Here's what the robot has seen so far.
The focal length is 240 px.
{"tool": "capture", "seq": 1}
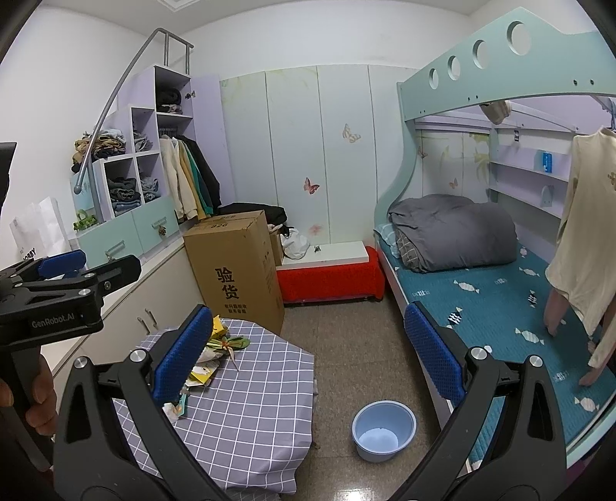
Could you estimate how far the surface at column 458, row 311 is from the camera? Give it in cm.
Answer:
94.1 centimetres
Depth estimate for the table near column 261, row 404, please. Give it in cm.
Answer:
41.3 centimetres
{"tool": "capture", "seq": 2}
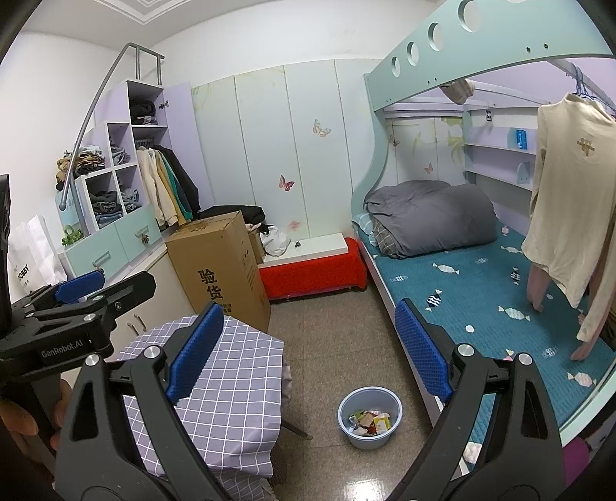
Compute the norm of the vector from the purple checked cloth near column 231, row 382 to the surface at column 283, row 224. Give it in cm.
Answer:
158.3 centimetres
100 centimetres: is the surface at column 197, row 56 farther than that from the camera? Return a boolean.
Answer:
true
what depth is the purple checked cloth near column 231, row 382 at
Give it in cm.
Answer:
46.6 centimetres
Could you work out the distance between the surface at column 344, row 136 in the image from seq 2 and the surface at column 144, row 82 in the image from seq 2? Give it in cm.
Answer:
163.0 centimetres
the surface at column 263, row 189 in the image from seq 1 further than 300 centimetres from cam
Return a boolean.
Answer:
false
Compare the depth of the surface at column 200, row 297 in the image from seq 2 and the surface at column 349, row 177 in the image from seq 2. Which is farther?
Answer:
the surface at column 349, row 177 in the image from seq 2
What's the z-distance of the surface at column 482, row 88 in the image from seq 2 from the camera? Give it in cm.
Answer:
69.5 centimetres
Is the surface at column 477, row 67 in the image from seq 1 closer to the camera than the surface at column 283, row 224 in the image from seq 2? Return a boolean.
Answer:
true
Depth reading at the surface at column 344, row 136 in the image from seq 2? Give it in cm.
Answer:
172.2 centimetres
